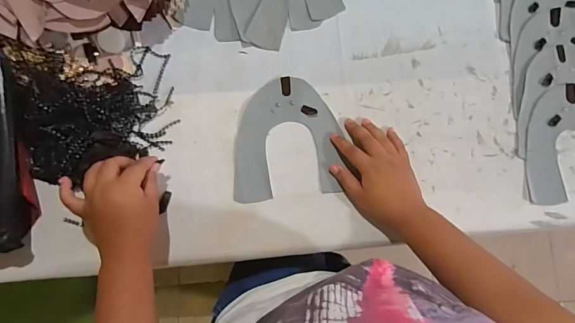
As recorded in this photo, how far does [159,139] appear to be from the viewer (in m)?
0.501

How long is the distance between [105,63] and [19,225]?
0.232 metres

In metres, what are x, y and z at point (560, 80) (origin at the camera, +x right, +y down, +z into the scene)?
(0.382, -0.114, 0.526)

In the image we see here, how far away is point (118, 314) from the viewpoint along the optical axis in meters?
0.357

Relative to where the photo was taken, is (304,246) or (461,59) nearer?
(304,246)

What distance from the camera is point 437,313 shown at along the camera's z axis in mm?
286

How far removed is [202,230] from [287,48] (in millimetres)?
277

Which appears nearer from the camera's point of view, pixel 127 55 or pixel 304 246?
pixel 304 246

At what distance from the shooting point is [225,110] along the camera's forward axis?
0.513m

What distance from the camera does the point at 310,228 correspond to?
0.477 meters

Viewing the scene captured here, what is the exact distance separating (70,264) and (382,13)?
0.548 m

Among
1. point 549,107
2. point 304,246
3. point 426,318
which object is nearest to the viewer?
point 426,318

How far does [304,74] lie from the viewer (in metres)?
0.528

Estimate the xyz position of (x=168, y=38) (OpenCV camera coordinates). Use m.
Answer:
(-0.169, -0.174, 0.532)

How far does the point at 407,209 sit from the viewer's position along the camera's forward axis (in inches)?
17.22

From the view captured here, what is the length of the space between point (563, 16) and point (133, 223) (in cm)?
64.5

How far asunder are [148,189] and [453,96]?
0.421 metres

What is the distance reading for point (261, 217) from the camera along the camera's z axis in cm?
47.8

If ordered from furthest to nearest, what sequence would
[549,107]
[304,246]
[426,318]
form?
[549,107], [304,246], [426,318]

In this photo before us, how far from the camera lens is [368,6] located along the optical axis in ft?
1.784

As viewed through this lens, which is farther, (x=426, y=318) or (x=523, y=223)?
(x=523, y=223)

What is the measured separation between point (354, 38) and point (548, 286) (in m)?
1.177

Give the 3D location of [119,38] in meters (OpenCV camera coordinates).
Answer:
(-0.236, -0.172, 0.526)
